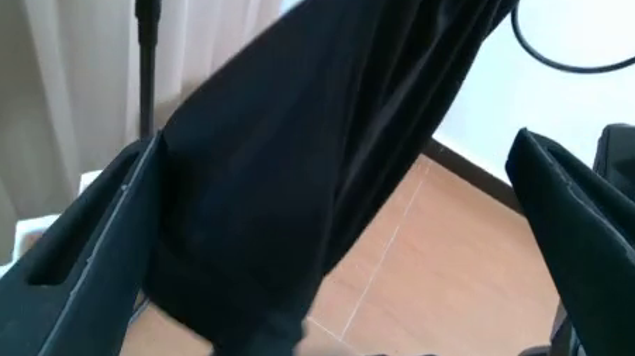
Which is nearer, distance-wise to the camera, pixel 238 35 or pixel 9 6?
pixel 9 6

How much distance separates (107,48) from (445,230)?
116.6cm

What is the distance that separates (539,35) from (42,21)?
47.93 inches

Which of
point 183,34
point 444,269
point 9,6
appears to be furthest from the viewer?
point 444,269

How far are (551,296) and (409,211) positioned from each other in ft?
1.745

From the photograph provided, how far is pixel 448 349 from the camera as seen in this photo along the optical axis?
131.6 centimetres

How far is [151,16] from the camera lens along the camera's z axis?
0.594 m

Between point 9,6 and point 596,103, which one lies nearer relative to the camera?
point 9,6

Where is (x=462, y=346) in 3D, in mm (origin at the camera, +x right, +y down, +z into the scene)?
(416, 485, 1331)

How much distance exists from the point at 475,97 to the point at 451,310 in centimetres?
67.7

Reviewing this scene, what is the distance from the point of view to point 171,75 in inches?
48.23

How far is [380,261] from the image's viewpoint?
1427 mm

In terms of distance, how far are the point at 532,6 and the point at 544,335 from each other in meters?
0.976

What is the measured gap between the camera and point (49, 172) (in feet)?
3.395

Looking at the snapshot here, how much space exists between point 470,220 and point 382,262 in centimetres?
40.7

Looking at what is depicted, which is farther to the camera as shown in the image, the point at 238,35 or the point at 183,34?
the point at 238,35

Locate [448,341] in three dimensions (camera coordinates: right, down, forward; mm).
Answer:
(375, 469, 1331)

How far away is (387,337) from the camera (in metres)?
1.287

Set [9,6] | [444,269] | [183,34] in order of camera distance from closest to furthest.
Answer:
1. [9,6]
2. [183,34]
3. [444,269]

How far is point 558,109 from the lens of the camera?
54.27 inches

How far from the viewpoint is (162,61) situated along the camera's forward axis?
114.8 cm

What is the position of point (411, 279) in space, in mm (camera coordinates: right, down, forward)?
(289, 310, 1420)

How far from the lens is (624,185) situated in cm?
53.8
